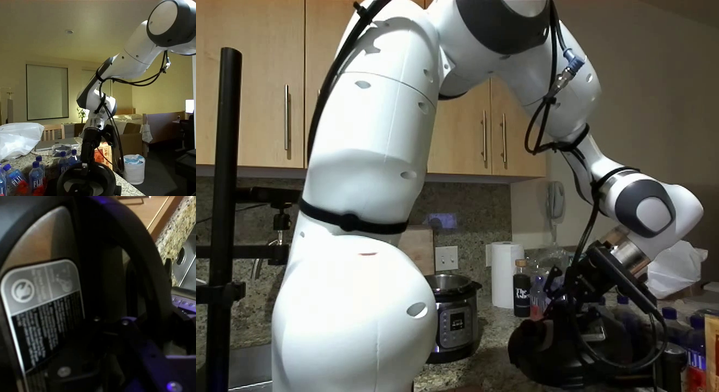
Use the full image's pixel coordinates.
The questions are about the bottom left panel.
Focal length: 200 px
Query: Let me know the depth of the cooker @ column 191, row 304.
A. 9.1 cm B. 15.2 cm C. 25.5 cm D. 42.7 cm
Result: D
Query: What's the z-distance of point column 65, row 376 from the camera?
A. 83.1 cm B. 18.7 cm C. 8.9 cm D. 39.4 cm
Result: C
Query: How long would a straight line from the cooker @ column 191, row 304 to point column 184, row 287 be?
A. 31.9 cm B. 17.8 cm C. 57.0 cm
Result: C
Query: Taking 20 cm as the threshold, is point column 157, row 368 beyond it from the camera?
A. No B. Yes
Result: A
